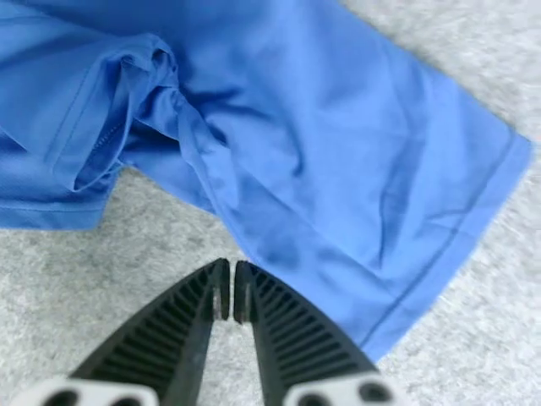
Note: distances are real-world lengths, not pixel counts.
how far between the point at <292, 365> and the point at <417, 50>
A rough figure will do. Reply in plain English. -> About 210 mm, straight-line.
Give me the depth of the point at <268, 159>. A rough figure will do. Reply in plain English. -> It's 232 mm away.
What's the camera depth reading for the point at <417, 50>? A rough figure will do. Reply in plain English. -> 231 mm, roughly.
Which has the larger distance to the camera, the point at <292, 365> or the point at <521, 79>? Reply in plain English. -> The point at <521, 79> lies farther out.
